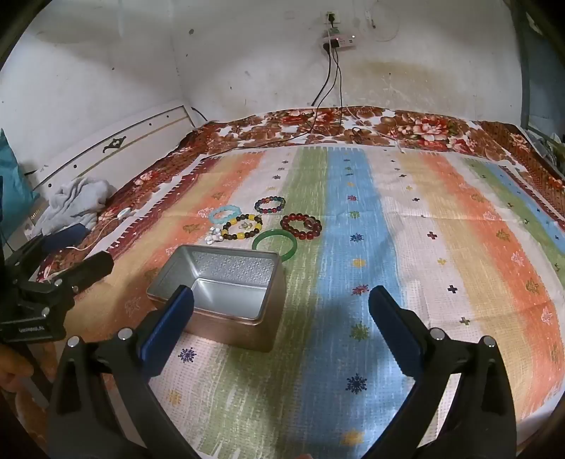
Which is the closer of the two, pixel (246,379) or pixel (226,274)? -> Pixel (246,379)
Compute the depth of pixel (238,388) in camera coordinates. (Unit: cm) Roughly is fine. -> 18 centimeters
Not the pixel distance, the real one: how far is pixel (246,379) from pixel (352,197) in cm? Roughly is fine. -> 39 centimeters
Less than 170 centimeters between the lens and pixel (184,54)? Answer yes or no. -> Yes
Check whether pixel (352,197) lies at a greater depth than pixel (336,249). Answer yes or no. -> Yes
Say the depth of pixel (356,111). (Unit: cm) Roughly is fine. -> 91 centimeters
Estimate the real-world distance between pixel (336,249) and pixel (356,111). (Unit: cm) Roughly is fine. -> 88 centimeters
